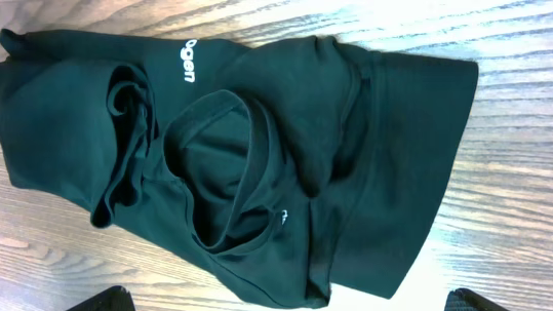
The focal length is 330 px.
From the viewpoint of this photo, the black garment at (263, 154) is 21 cm away.
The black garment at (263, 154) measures 20 cm across.
